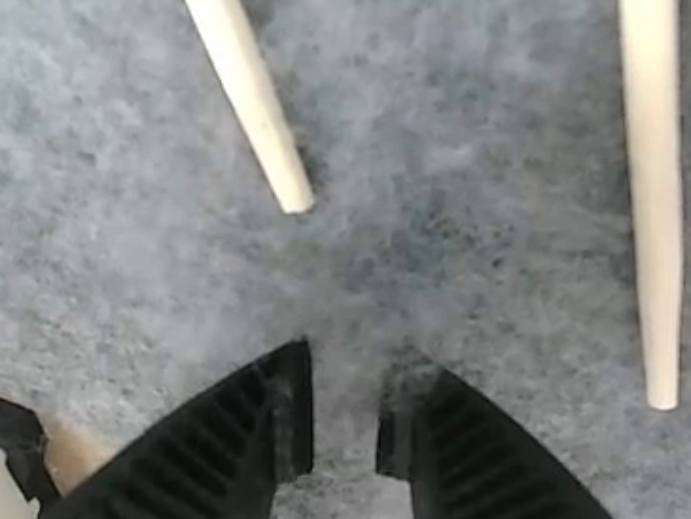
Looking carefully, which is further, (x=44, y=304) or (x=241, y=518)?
(x=44, y=304)

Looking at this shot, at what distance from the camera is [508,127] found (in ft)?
0.350

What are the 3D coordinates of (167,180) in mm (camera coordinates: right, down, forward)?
(-25, -11, 123)

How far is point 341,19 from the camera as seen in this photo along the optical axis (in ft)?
0.336

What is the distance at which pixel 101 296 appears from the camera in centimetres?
13.9

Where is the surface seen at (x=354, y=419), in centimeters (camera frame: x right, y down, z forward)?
(0.2, 2.7, 14.3)

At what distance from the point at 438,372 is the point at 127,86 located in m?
0.062

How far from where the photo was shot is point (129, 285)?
0.136 meters

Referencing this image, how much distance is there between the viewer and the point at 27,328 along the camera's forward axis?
147 mm

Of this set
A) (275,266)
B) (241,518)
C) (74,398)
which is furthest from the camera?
(74,398)

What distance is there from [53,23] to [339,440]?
79 mm

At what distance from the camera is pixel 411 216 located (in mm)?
118

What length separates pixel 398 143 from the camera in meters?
0.111

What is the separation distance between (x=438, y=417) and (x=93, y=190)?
6.0cm

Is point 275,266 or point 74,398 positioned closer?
point 275,266

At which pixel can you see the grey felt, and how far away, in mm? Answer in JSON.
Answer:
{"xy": [472, 216], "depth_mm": 116}

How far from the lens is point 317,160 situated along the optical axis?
115 millimetres
